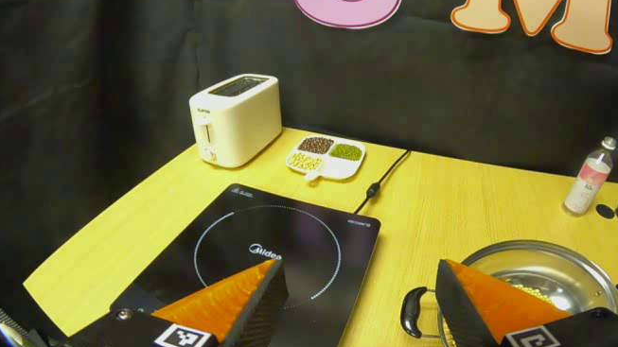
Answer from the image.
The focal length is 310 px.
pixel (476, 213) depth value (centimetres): 50.0
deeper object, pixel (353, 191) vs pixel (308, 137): pixel (308, 137)
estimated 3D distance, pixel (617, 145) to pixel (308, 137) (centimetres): 77.3
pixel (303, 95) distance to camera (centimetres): 72.2
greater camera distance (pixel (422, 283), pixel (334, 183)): pixel (334, 183)
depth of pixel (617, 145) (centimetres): 41.8
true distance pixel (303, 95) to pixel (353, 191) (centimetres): 31.4
